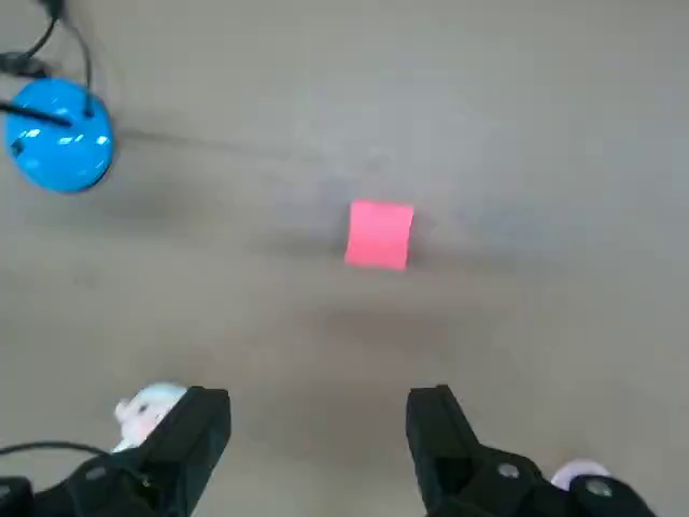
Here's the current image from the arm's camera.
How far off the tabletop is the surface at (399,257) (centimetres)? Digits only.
12.1
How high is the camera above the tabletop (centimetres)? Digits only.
52.9
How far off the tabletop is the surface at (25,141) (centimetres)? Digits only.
2.0
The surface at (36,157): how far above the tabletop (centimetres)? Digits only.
1.8
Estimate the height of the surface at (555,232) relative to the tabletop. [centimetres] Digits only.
0.0
